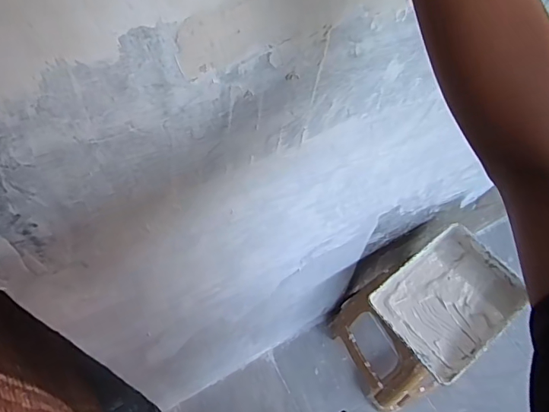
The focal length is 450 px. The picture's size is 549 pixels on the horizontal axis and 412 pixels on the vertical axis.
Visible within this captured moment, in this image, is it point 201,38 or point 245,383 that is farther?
point 245,383

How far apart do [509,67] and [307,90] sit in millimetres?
277

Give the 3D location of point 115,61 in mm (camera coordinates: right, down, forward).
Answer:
(-132, -120, 370)

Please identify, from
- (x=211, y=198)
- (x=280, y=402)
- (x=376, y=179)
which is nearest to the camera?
(x=211, y=198)

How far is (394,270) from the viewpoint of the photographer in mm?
1166

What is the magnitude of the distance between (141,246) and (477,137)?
1.487ft

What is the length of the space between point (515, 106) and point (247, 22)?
0.237 meters

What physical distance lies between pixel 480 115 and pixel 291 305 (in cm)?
95.8

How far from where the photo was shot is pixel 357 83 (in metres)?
0.555

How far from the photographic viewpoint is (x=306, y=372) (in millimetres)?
1471

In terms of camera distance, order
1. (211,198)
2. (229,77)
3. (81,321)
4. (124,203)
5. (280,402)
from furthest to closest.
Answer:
(280,402)
(81,321)
(211,198)
(124,203)
(229,77)

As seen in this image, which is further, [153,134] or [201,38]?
[153,134]

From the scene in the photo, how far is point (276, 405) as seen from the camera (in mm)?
1421

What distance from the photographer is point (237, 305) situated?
100.3 cm

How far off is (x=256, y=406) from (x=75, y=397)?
1.827ft

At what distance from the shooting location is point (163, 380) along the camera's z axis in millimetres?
1153

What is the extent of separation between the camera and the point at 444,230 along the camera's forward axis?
125.8 cm

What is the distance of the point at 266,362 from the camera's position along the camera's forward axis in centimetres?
147.2

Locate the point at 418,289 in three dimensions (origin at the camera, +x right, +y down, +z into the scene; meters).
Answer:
(0.374, 0.216, 1.157)

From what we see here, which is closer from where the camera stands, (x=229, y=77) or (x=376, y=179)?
(x=229, y=77)

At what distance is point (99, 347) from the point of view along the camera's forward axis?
82.5 centimetres

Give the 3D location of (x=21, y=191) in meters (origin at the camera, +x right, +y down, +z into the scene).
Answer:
(-0.245, -0.014, 0.431)

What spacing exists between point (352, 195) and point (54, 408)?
709mm
